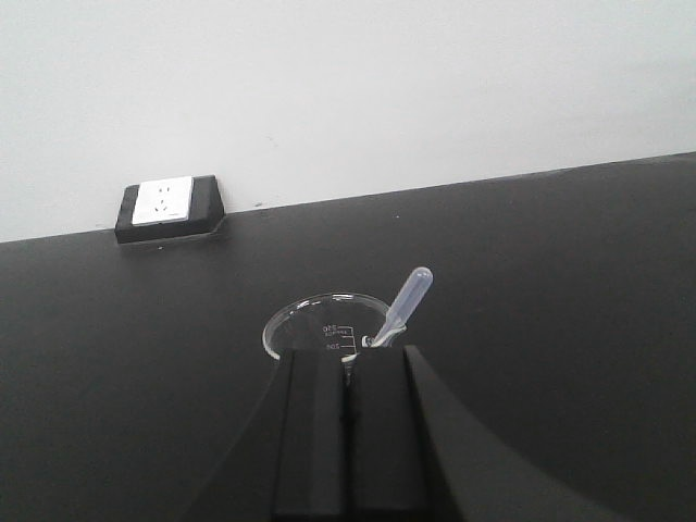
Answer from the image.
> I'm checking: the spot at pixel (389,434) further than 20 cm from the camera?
no
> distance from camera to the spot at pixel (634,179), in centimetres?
74
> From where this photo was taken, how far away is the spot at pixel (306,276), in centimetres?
60
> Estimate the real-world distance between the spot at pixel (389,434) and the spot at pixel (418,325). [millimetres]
384
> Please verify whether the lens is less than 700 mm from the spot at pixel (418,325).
yes
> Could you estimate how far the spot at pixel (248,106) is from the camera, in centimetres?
82
